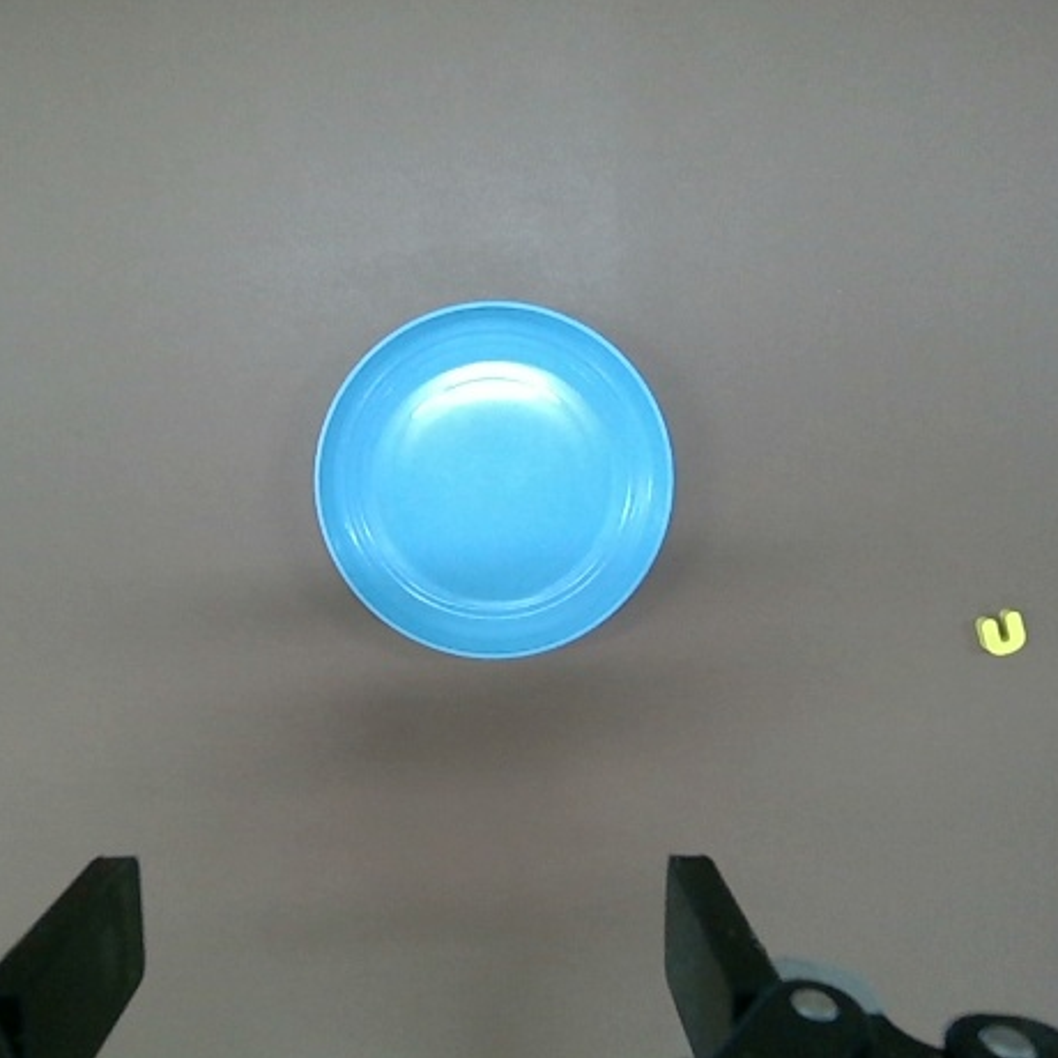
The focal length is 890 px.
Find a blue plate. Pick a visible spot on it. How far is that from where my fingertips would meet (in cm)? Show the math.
Where the fingertips would meet: at (406, 876), depth ≈ 16.4 cm
Blue plate: at (493, 449), depth ≈ 50.7 cm
Ahead = object depth - fingertip depth = 50.7 - 16.4 = 34.3 cm
Right of the fingertips ≈ 2.8 cm
Down from the fingertips ≈ -11.3 cm
Straight-line distance = sqrt(ahead^2 + right^2 + down^2) = sqrt(34.3^2 + 2.8^2 + (-11.3)^2) = 36.2 cm
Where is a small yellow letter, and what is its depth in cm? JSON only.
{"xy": [1003, 638], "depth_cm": 52.3}
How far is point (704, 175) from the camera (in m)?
0.48
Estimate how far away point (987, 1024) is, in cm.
10.0
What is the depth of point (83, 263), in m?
0.50
